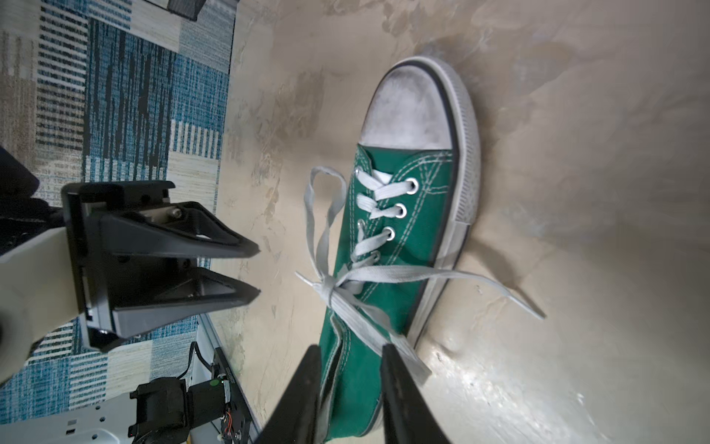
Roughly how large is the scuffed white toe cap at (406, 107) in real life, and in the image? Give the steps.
Physical span ≈ 4.8 cm
Opposite edges: (405, 148), (409, 65)
Apparent span = √((409 − 405)² + (148 − 65)²) = 83 px
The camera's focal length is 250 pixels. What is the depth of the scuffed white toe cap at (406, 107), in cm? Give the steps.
Distance = focal length × physical span ÷ apparent span = 250 × 4.8 ÷ 83 = 14.5 cm
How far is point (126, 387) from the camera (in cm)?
63.8
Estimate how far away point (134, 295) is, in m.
0.162
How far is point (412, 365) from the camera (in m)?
0.149
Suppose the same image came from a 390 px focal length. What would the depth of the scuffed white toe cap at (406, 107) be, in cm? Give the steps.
Distance = focal length × physical span ÷ apparent span = 390 × 4.8 ÷ 83 = 22.6 cm
